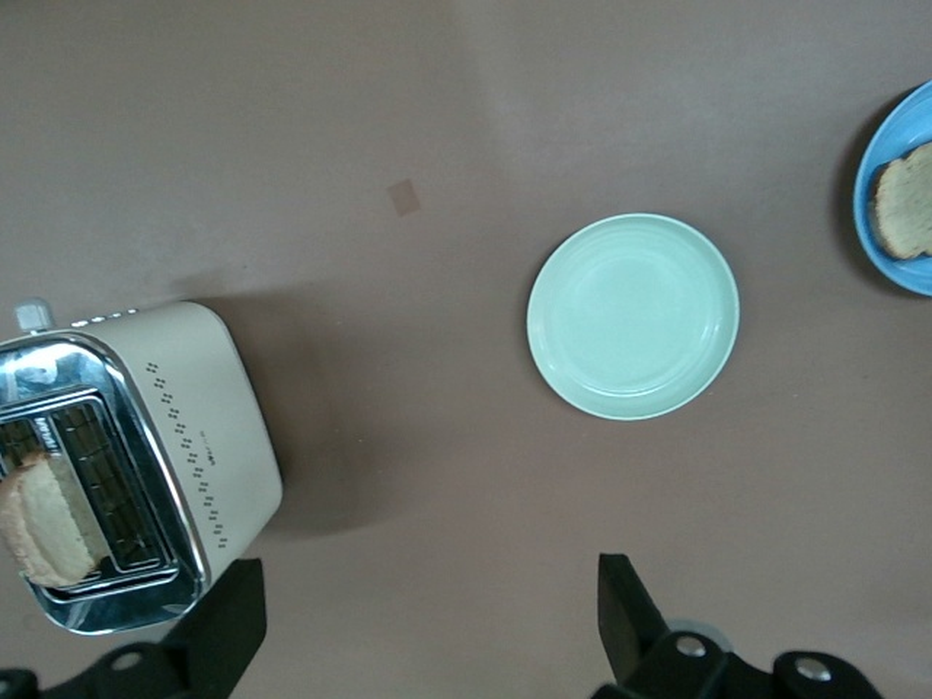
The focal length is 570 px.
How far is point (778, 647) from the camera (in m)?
0.633
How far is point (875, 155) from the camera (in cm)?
49.9
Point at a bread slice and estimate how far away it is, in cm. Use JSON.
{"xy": [50, 530], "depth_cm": 41.2}
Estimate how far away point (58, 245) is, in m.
0.573
